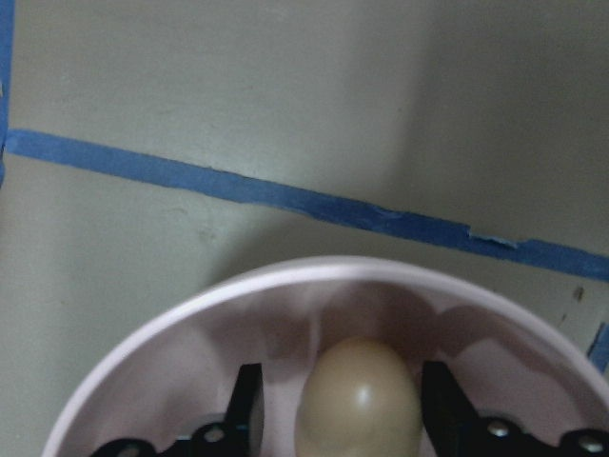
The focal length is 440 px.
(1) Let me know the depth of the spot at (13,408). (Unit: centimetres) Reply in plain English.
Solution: Close to 18.1 cm.
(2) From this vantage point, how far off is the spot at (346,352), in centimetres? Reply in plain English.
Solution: Somewhere near 14.2 cm.
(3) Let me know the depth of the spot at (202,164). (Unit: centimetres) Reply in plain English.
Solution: The spot at (202,164) sits about 15.8 cm away.
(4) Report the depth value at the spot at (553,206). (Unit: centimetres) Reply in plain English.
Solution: The camera is 15.9 cm from the spot at (553,206).
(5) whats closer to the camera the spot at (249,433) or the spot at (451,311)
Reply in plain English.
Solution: The spot at (249,433) is closer to the camera.
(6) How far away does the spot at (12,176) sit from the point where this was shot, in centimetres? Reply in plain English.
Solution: Somewhere near 16.1 cm.
